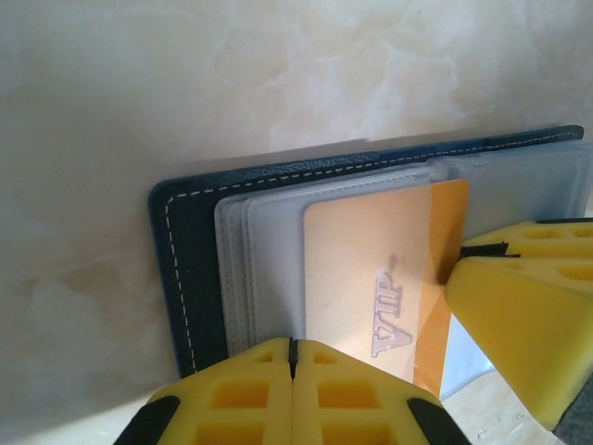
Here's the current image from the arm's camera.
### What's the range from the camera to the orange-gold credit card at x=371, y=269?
9.9cm.

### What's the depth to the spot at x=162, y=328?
8.5cm.

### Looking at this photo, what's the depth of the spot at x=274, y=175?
8.4cm.

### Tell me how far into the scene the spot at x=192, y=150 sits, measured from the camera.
7.6cm.

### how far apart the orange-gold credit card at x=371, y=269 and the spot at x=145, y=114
6.6cm.

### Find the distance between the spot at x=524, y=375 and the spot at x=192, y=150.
9.2cm.

